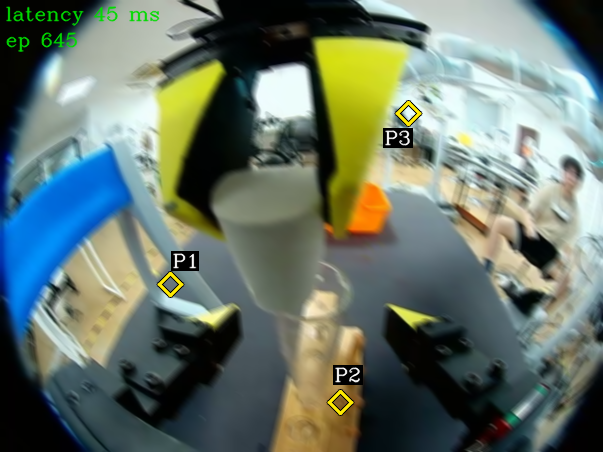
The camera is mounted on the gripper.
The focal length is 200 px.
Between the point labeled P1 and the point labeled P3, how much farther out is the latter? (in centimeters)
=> 369.5
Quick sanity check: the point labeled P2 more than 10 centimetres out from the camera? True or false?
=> true
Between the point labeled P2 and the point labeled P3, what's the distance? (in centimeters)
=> 566.0
